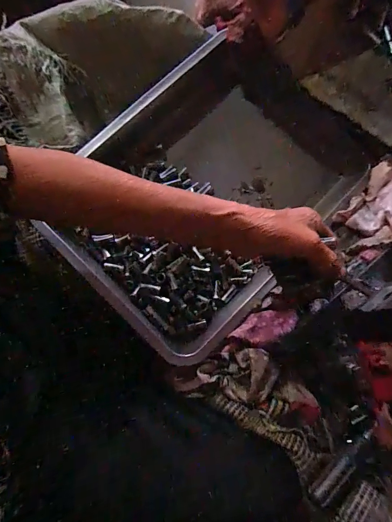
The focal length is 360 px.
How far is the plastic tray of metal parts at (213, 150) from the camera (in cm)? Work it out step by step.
Edges: (302, 87), (105, 299)
Actual span ≈ 36.4 cm
Apparent span = √((302 - 105)² + (299 - 87)²) = 289 px
Depth = focal length · actual span / apparent span = 360 · 36.4 / 289 = 45.3 cm
